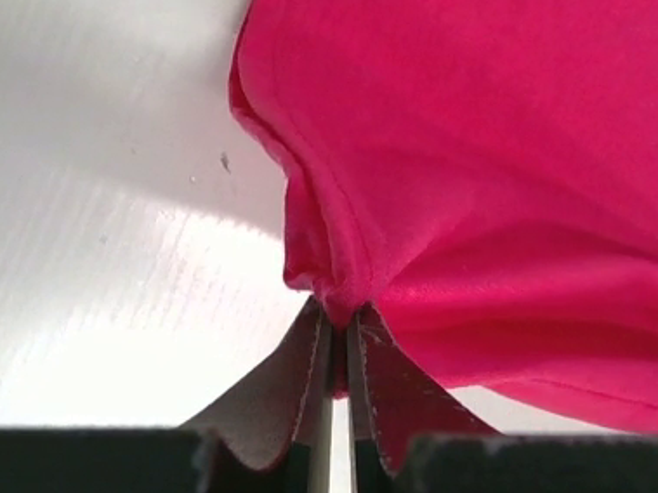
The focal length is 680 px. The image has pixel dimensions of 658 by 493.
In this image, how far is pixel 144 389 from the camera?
25.8cm

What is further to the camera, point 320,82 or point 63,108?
point 320,82

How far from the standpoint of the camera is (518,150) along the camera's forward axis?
0.295 m

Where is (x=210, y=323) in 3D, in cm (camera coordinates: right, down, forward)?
(-4.6, 3.0, 26.1)

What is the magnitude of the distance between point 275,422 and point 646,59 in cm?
29.8

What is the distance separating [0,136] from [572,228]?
0.778ft

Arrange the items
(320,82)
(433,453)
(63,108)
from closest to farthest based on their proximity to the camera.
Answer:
(433,453), (63,108), (320,82)

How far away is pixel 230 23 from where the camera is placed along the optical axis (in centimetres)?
23.5

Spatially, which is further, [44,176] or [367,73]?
[367,73]

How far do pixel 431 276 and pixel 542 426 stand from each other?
12.1cm

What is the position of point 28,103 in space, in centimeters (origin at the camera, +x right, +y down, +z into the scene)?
(-9.7, -4.6, 21.8)

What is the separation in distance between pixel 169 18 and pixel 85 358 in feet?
0.406

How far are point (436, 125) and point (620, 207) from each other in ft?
0.353

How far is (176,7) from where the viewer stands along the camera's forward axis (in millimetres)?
228

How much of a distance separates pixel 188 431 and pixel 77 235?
21.6cm

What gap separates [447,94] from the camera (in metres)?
0.278

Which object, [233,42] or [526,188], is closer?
[233,42]

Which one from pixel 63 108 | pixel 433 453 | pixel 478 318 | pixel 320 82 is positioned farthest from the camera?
pixel 478 318

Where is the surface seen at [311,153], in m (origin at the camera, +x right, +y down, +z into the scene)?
(-0.007, -0.033, 0.244)

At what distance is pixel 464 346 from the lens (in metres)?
0.291

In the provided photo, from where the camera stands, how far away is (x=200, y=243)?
251mm

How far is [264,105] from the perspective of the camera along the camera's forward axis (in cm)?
24.0

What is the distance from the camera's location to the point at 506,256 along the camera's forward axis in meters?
0.292
